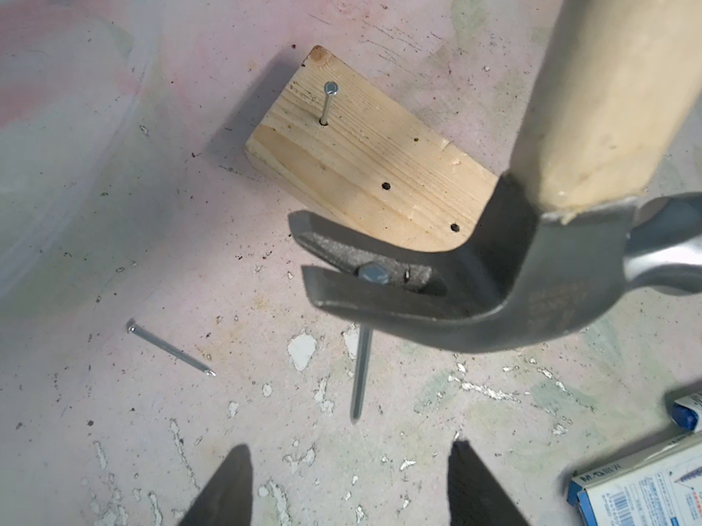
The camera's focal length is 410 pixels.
Question: How far am I from the nail @ (328,86), measured at the fingertips? Tell me briefly.
Answer: Something like 0.192 m.

Question: For alignment with the wooden block, what lateral step should the arm take? Tell me briefly.
Answer: Something like 0.014 m to the right.

Question: Advance the TCP 0.07 m along its approach direction: would it remain short of the wooden block? Answer yes or no.
Answer: Yes.

